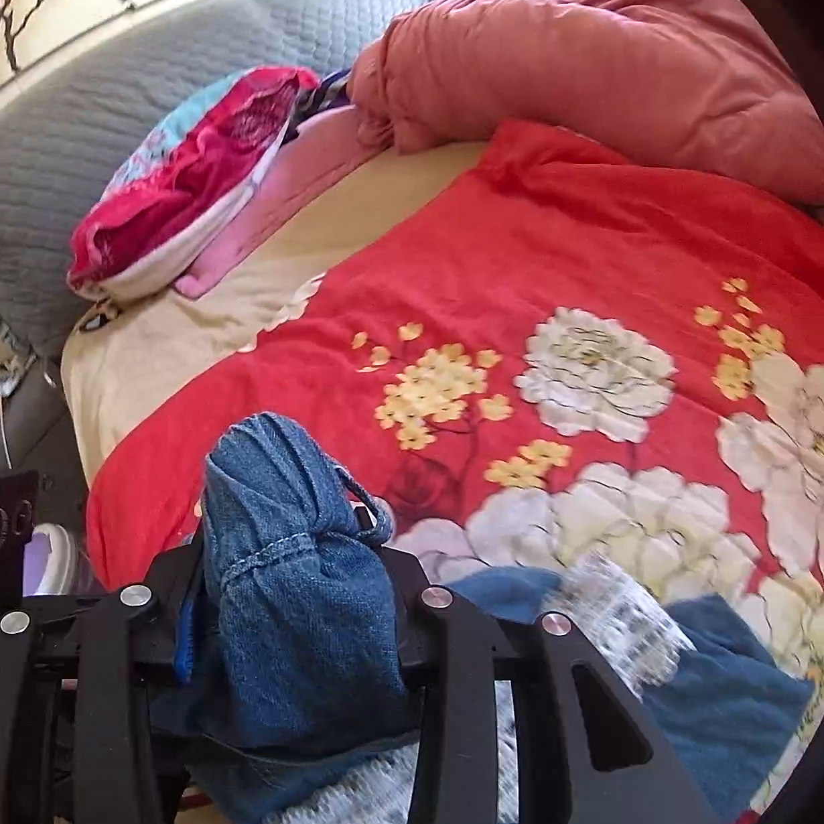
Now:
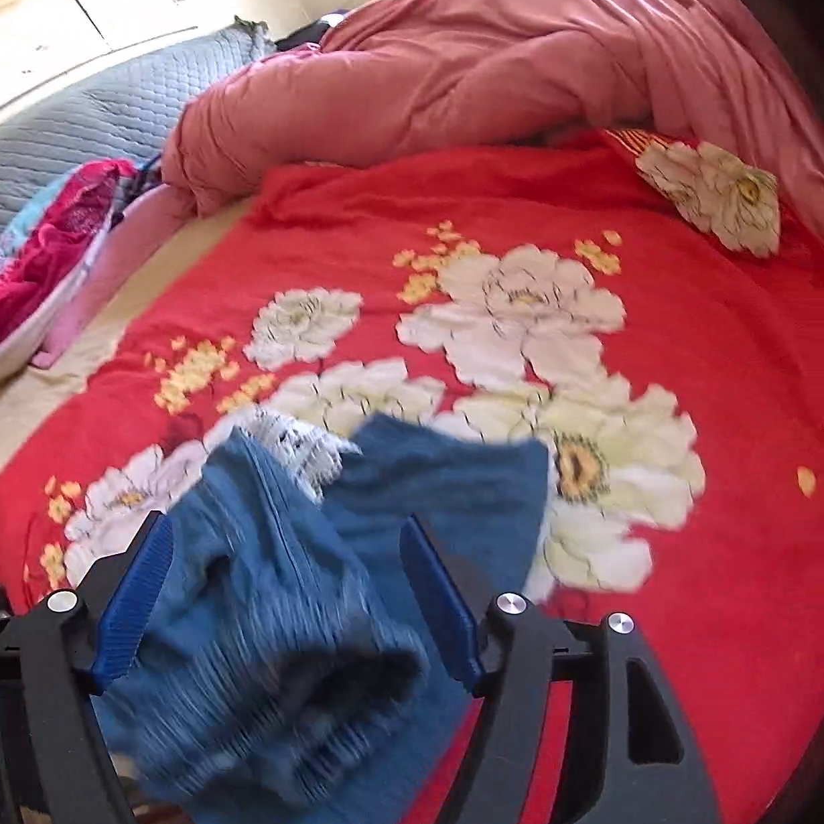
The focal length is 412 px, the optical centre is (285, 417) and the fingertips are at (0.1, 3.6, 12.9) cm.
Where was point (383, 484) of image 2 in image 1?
[700, 697]
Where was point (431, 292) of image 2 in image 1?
[746, 392]
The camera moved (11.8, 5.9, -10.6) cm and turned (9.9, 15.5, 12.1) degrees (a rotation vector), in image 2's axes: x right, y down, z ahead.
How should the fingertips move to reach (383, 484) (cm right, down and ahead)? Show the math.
Match in image 1: (700, 697)
Lens distortion: too large to triangulate
Depth ≈ 19.2 cm
Right of the camera ≈ 4.7 cm
Down from the camera ≈ 3.2 cm
From the fingertips = (right, down, depth) − fingertips = (4.7, 3.2, 19.2) − (0.1, 3.6, 12.9) = (4.6, -0.4, 6.3) cm
Would closing now pinch that exact spot? no
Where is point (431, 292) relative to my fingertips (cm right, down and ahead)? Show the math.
Match in image 1: (746, 392)
Lens distortion: too large to triangulate
Depth ≈ 31.1 cm
Right of the camera ≈ 11.9 cm
Down from the camera ≈ -10.2 cm
From the fingertips = (right, down, depth) − fingertips = (11.9, -10.2, 31.1) − (0.1, 3.6, 12.9) = (11.8, -13.8, 18.2) cm
Would closing now pinch that exact spot? no
